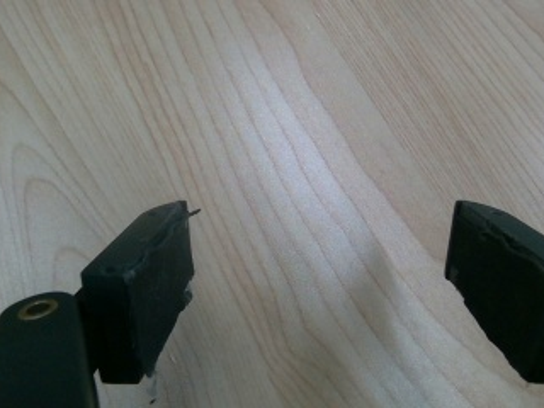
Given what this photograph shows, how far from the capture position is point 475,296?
0.277ft

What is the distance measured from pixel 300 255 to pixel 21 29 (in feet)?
0.481

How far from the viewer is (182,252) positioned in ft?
0.299

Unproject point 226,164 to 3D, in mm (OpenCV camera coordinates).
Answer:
(-17, -15, 143)

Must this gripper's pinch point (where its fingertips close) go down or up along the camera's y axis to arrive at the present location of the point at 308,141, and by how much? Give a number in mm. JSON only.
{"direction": "up", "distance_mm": 31}

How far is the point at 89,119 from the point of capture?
14.7 centimetres

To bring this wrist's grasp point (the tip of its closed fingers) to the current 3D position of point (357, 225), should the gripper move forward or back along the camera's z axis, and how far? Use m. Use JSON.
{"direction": "forward", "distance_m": 0.027}

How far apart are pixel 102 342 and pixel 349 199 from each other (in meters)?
0.097

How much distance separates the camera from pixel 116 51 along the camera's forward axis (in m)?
0.154

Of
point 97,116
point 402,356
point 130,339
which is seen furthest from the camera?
point 97,116

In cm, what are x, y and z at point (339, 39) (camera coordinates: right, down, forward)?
(2.9, -7.1, 15.8)

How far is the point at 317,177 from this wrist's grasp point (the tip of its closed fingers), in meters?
0.035

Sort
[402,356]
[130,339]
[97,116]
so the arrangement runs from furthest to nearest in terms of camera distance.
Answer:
[97,116]
[402,356]
[130,339]

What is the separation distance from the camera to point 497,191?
143 mm

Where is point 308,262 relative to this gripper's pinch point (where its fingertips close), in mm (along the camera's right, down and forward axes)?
(-1, 15, 23)

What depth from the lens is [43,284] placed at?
13.1cm

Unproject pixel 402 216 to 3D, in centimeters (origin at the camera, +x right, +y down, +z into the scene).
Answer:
(5.0, 0.5, 13.9)

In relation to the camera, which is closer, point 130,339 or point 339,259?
point 130,339

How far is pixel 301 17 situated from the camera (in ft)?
0.525

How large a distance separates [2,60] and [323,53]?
0.427 feet

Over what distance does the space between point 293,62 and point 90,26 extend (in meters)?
0.086

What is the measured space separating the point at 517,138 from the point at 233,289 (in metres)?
0.131

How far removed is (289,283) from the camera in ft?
0.435

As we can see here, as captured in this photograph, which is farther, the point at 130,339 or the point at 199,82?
the point at 199,82

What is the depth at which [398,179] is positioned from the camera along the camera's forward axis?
0.143 m

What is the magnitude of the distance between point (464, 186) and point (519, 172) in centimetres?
2.5
